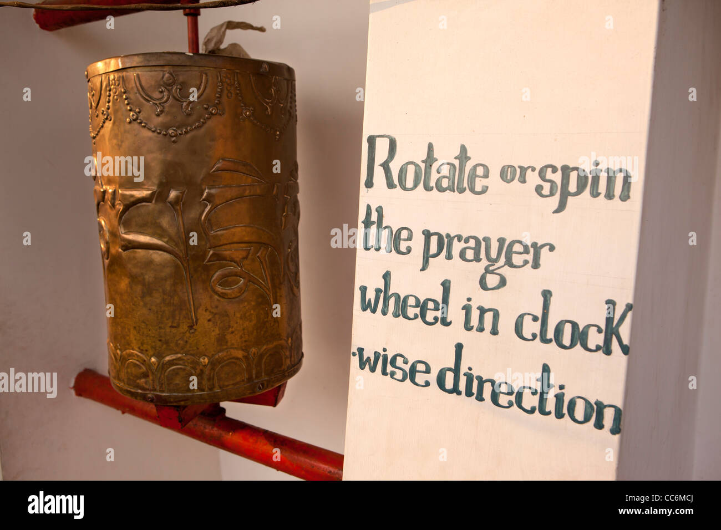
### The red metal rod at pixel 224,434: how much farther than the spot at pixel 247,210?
Around 15.1 cm, I think.

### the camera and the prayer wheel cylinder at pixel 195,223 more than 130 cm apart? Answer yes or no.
no

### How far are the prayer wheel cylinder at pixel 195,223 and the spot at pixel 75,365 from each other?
41.7 cm

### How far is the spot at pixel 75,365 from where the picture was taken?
Estimated at 99.9 cm.

